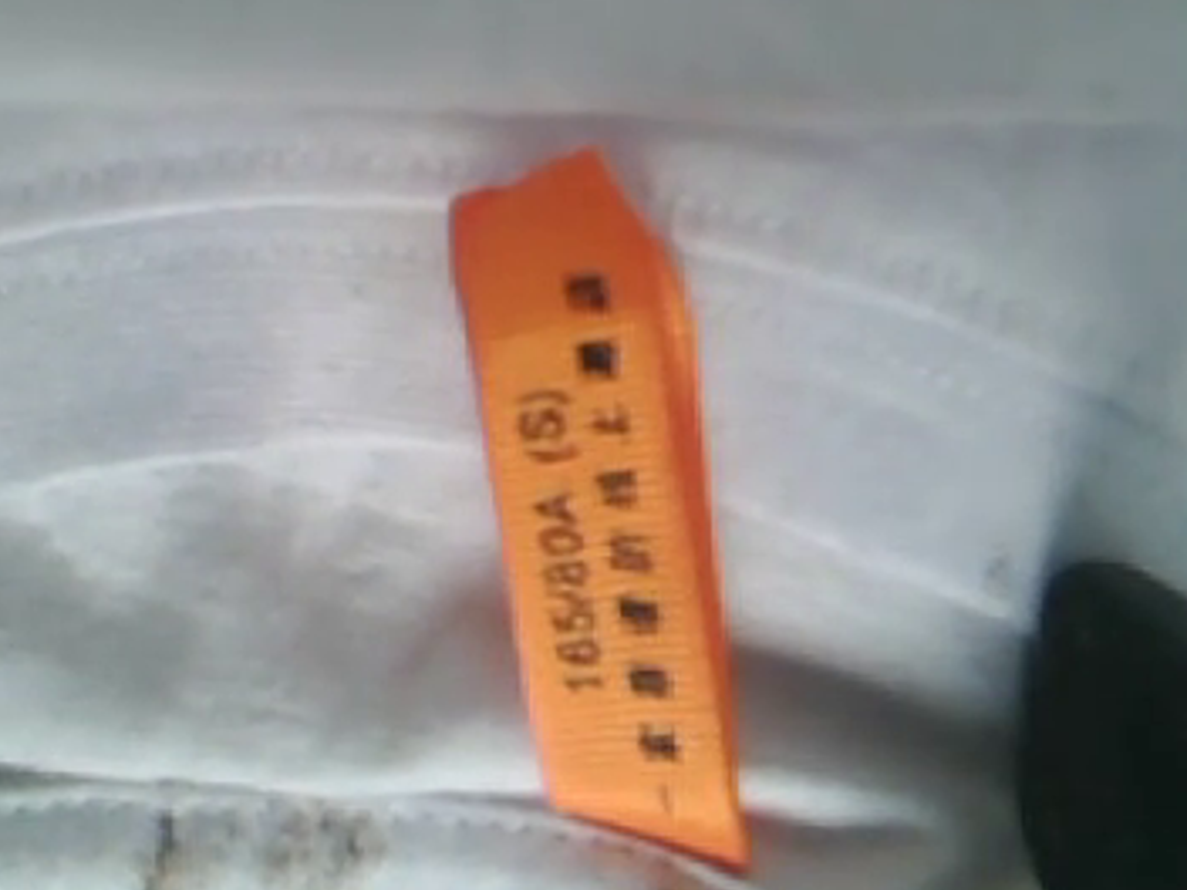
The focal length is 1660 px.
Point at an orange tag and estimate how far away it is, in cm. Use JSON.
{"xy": [578, 311], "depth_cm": 10.4}
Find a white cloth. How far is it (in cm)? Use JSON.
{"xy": [119, 375], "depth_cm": 11.7}
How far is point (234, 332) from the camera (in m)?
0.116
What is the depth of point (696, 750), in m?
0.111
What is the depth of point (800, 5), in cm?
10.8
